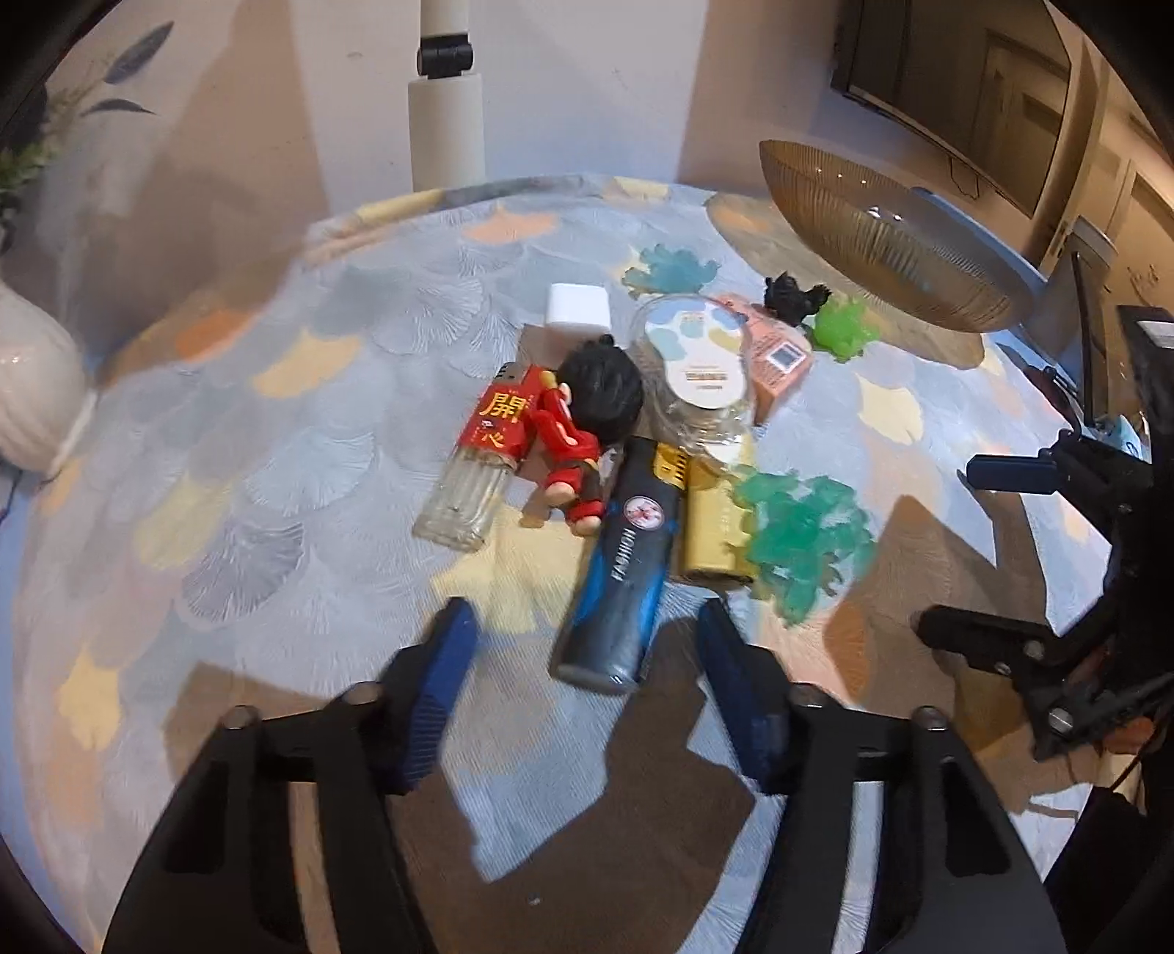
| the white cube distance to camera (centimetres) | 17 |
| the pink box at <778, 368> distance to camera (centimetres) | 17 |
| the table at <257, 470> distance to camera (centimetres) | 14 |
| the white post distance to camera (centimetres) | 19 |
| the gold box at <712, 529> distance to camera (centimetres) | 13 |
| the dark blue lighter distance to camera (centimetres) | 12 |
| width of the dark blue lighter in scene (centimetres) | 2 |
